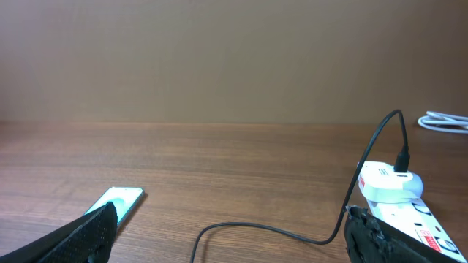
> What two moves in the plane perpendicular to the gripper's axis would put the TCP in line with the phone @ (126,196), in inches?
It's 6.9 in to the left and 7.4 in down.
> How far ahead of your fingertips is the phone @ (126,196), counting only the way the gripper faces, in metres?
Estimated 0.233 m.
